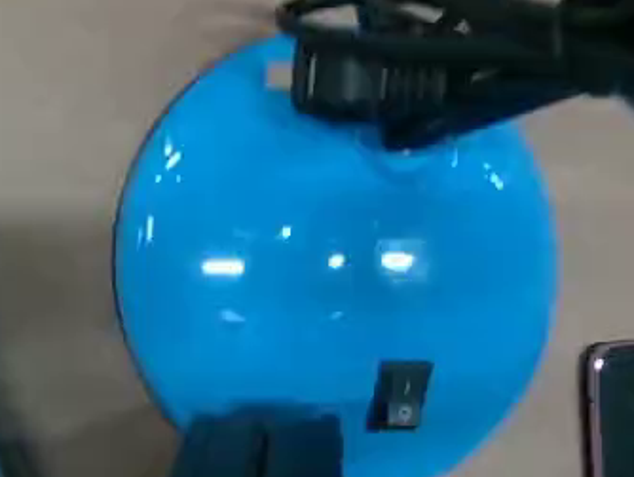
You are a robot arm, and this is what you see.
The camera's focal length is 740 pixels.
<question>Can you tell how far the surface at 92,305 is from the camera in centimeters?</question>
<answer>approximately 19.6 centimetres</answer>
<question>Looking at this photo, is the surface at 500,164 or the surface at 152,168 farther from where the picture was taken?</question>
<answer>the surface at 500,164</answer>
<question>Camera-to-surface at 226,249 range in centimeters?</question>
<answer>approximately 19.9 centimetres</answer>
